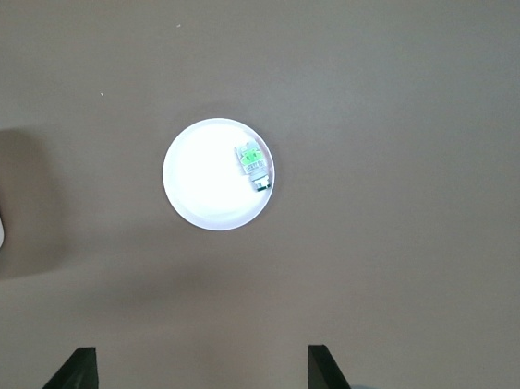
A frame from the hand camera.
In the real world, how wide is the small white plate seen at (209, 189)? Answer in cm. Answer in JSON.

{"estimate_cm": 18.3}

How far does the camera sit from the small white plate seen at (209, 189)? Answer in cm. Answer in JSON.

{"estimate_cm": 60.6}

